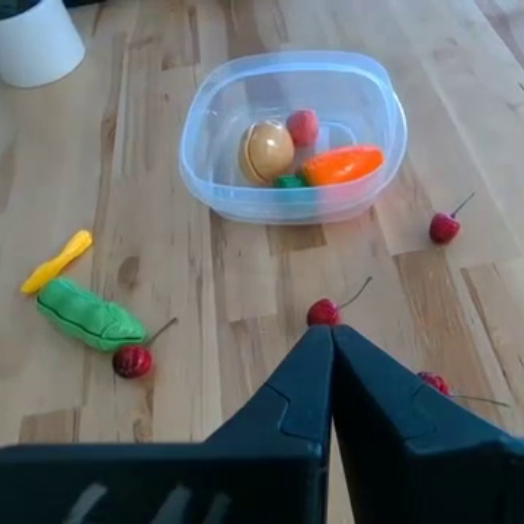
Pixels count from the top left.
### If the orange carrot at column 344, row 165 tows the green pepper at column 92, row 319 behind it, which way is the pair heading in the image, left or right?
Right

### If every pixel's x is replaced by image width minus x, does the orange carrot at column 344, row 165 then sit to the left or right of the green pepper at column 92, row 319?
Left

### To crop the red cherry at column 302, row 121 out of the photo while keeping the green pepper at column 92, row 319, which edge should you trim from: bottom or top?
Top

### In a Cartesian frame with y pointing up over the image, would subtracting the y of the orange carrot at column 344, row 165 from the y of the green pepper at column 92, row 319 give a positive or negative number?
Negative

